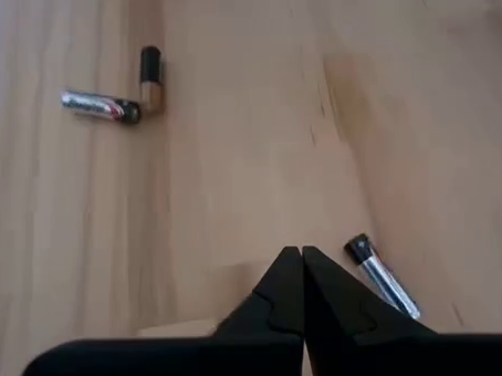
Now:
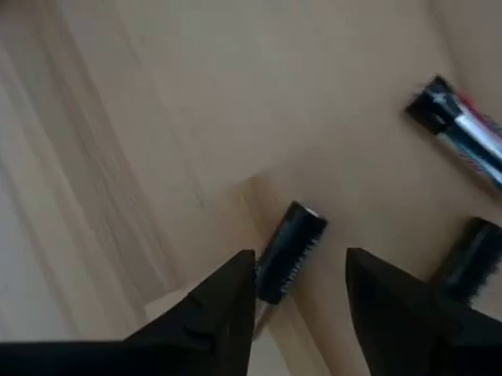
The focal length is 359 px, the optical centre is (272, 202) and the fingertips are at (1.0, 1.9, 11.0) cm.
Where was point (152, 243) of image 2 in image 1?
[165, 288]
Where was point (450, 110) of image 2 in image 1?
[366, 252]
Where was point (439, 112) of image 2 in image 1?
[359, 252]
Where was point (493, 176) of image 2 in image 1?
[385, 297]
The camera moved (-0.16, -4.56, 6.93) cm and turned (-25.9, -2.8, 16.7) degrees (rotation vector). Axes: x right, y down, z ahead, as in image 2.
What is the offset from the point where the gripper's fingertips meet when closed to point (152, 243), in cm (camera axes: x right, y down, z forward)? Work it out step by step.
Match in image 1: (165, 288)
Lens distortion: small
With the camera's turn undone = (165, 288) rotated by (25.9, 2.8, -16.7) degrees = (191, 149)
Shift in y = 149 - 243 = -94 px
Pixels from centre = 149 - 202 = -53 px
Depth = (focal length * move down - pixels from centre * move ahead) / shift = (359 * (-4.56) - (-53) * 6.93) / (-94) = (-1637.04 - (-367.29)) / (-94) = -1269.75 / (-94) = 13.5 cm
Right of the camera = (x - centre x) * depth / focal length = (152 - 272) * 13.5 / 359 = -4.5 cm
Down from the camera = (y - centre y) * depth / focal length = (243 - 202) * 13.5 / 359 = 1.5 cm
From the fingertips = (right, down, depth) - fingertips = (-4.5, 1.5, 13.5) - (1.0, 1.9, 11.0) = (-5.5, -0.4, 2.5) cm
Is that point where the fingertips would close? no
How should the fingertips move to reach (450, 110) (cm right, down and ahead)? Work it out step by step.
Match in image 1: (366, 252)
Lens distortion: small
With the camera's turn undone = (366, 252) rotated by (25.9, 2.8, -16.7) degrees = (378, 52)
Shift in x = 378 - 450 = -72 px
Pixels from centre = 378 - 272 = 106 px
Depth = (focal length * move right - pixels from centre * move ahead) / shift = (359 * (-0.16) - 106 * 6.93) / (-72) = (-57.44 - 734.58) / (-72) = -792.02 / (-72) = 11.0 cm
Right of the camera = (x - centre x) * depth / focal length = (450 - 272) * 11.0 / 359 = 5.5 cm
Down from the camera = (y - centre y) * depth / focal length = (110 - 202) * 11.0 / 359 = -2.8 cm
From the fingertips = (right, down, depth) - fingertips = (5.5, -2.8, 11.0) - (1.0, 1.9, 11.0) = (4.5, -4.7, 0.0) cm
Is that point where the fingertips would close? no
